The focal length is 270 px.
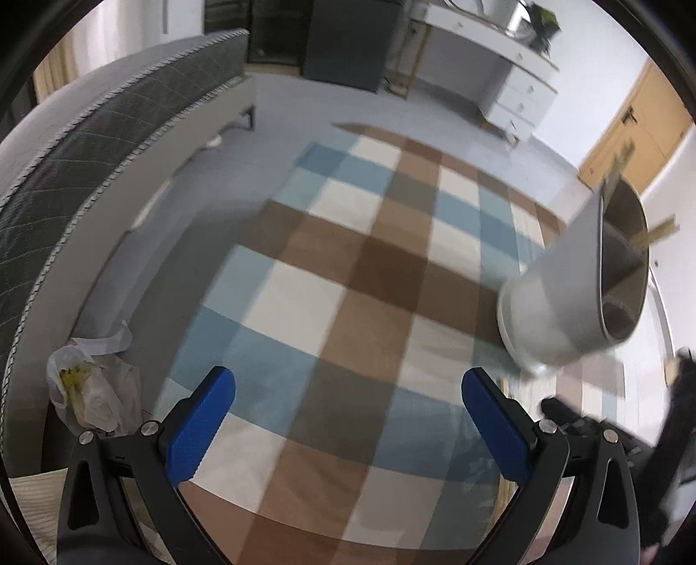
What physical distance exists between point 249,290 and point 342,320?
77mm

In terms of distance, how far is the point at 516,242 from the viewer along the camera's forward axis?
0.297m

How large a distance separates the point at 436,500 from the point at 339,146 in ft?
1.304

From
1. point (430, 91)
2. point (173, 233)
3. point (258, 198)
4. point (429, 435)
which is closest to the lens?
point (429, 435)

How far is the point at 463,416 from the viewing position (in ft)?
0.609

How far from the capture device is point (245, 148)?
0.802m

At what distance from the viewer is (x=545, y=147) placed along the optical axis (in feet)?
5.023

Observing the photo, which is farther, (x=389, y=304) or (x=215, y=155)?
(x=215, y=155)

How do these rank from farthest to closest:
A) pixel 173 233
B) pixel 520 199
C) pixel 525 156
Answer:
pixel 525 156 → pixel 173 233 → pixel 520 199

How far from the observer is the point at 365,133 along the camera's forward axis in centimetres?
34.6

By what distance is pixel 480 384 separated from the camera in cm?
9.2

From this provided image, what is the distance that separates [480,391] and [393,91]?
6.009 ft

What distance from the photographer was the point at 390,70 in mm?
1387

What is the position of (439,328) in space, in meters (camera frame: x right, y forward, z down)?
(0.079, 0.218, 0.028)

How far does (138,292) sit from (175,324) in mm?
150

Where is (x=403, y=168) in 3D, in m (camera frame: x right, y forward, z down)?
(0.074, 0.316, -0.166)

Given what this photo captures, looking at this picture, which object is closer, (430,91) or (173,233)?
(173,233)

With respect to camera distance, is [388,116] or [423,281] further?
[388,116]

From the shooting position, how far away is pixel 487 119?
1243 millimetres

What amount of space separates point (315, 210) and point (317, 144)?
12.7cm

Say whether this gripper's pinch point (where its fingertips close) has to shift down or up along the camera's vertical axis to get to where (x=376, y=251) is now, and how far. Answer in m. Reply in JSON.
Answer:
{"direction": "up", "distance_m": 0.076}

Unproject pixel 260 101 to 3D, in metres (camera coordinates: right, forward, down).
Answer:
(-0.425, 1.010, -0.956)

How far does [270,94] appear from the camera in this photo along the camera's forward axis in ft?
3.480

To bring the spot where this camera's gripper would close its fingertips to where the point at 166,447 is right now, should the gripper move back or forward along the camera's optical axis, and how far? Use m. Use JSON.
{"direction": "back", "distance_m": 0.076}

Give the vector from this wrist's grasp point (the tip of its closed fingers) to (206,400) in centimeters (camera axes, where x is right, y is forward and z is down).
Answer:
(-5.1, -4.8, 0.3)

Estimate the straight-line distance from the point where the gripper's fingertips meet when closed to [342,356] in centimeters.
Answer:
6.3

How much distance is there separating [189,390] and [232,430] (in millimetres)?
43
